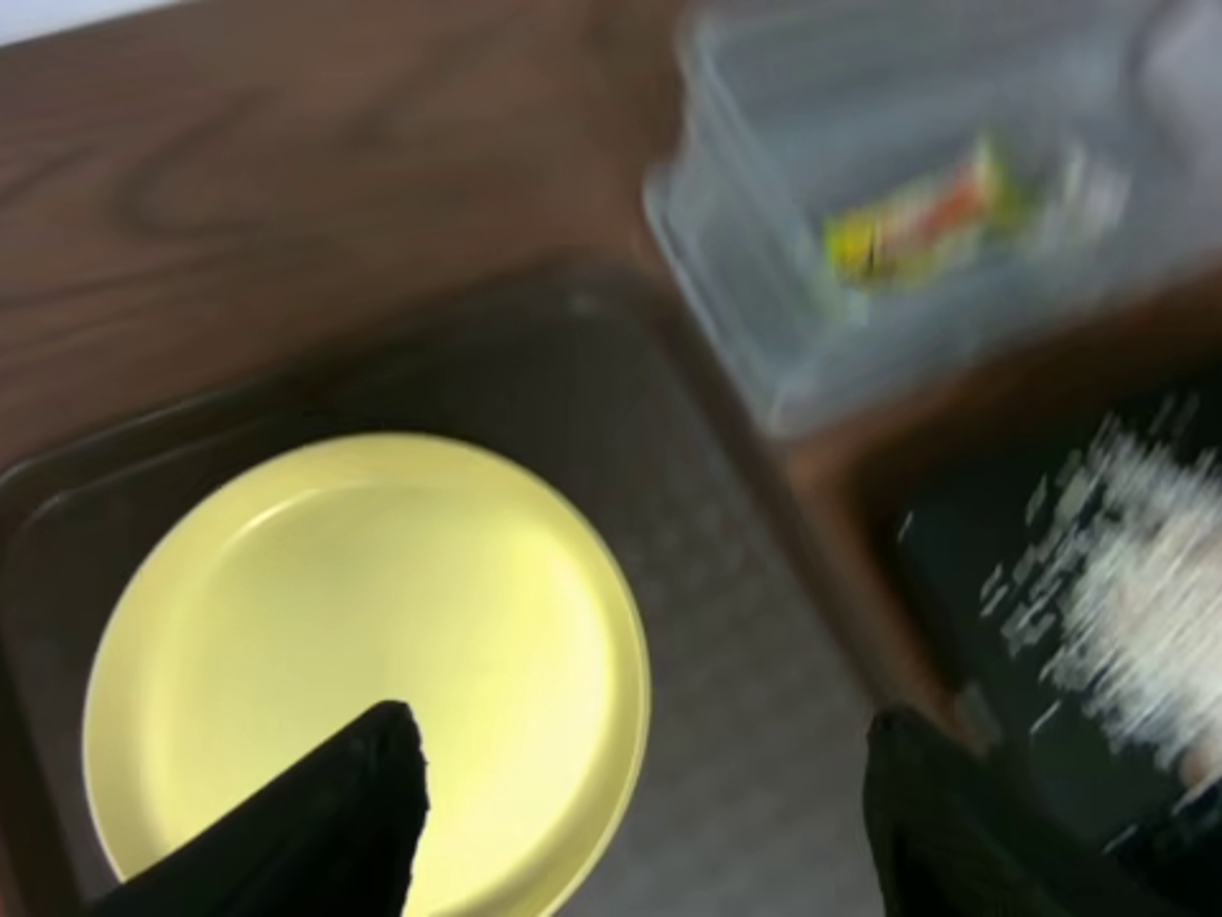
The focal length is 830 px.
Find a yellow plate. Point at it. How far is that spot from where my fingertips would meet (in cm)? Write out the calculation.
Where the fingertips would meet: pixel (627, 752), depth ≈ 9.5 cm
Yellow plate: pixel (365, 676), depth ≈ 30.4 cm
Ahead = object depth - fingertip depth = 30.4 - 9.5 = 20.9 cm
Right of the fingertips ≈ -9.9 cm
Down from the fingertips ≈ 4.6 cm
Distance = √(ahead² + right² + down²) = √(20.9² + (-9.9)² + 4.6²) = 23.6 cm
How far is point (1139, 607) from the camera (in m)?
0.36
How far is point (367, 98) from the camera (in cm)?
39.2
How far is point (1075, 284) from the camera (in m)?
0.41
